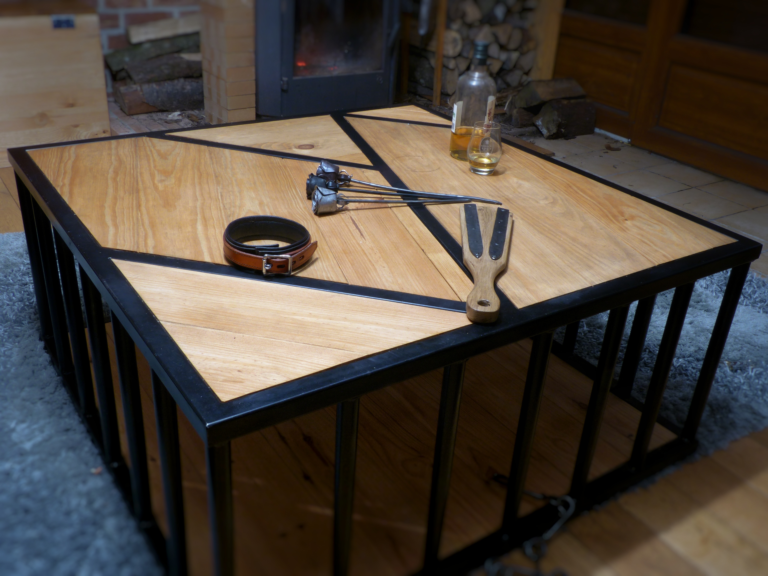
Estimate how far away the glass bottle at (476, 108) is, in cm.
153.5
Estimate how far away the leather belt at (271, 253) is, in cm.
108.9
